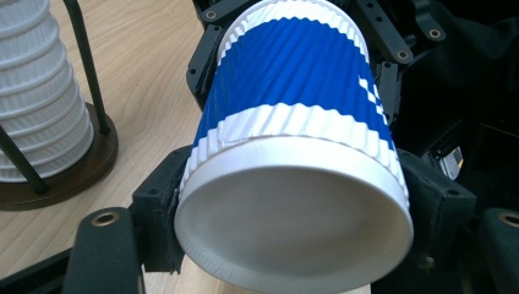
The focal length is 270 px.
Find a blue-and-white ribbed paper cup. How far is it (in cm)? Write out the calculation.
Pixel: (293, 219)
Edges: (194, 146), (393, 146)
Span in pixels = 393 - 194 = 199 px
Actual span ≈ 5.0 cm
Distance = focal length · actual span / span in pixels = 270 · 5.0 / 199 = 6.8 cm
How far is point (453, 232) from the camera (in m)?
0.064
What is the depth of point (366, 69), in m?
0.083
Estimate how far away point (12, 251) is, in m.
0.167
